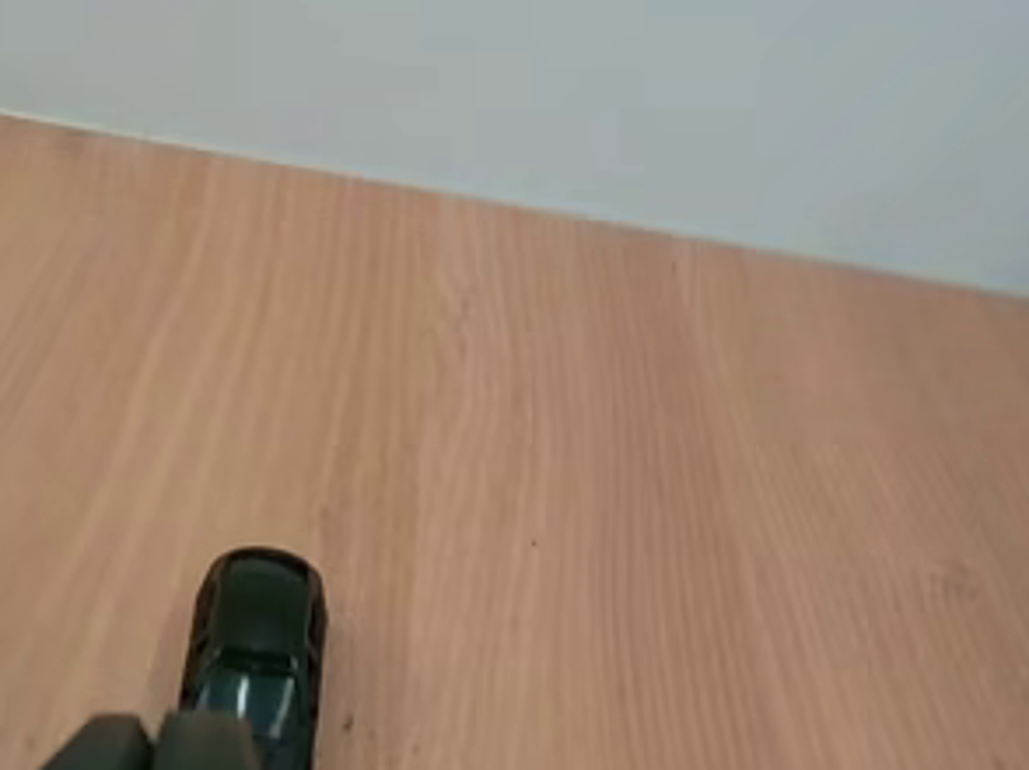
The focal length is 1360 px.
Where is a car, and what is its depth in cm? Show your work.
Pixel: (257, 617)
Edges: (182, 682), (321, 695)
Apparent span = √((321 − 182)² + (695 − 682)²) = 140 px
Actual span ≈ 2.7 cm
Distance = focal length × actual span ÷ apparent span = 1360 × 2.7 ÷ 140 = 26.2 cm
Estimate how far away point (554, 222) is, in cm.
48.0
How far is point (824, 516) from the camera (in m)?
0.36
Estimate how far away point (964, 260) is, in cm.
48.0
